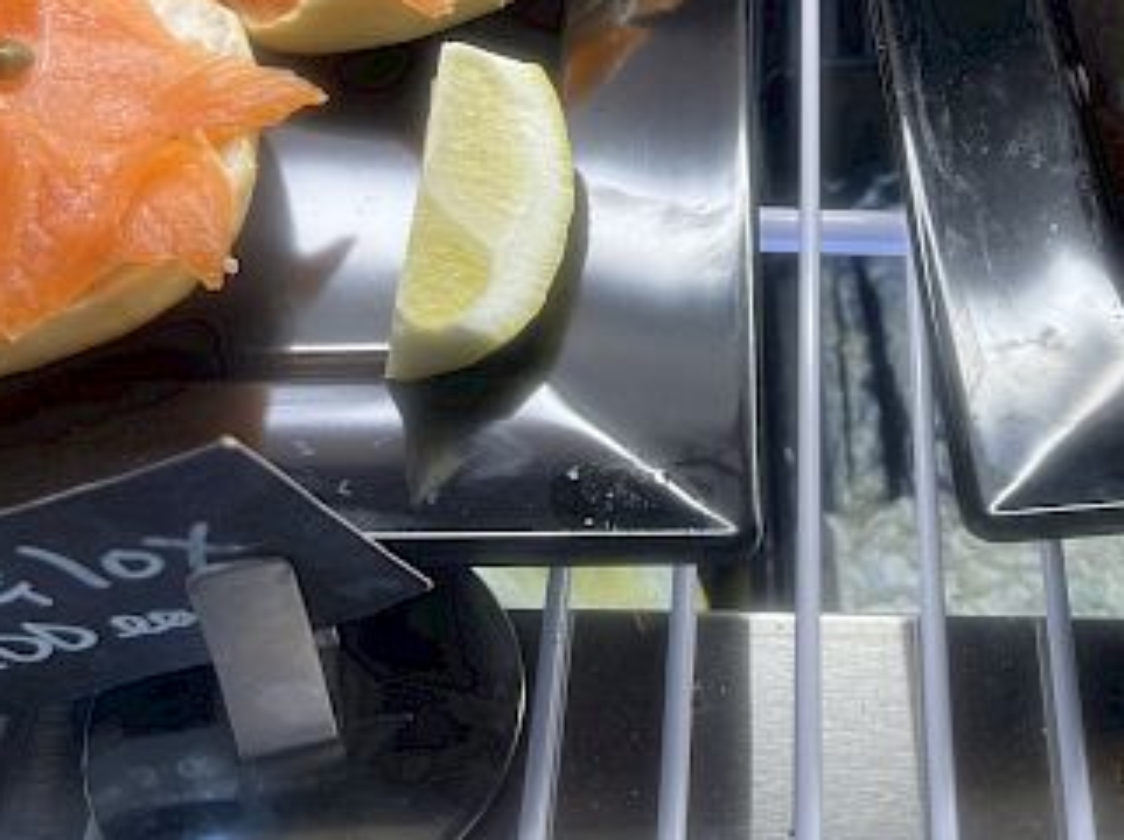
camera to the black sign holder at (306, 747) distance pls
Report lengths in mm. Format: JSON
Answer: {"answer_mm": 487}
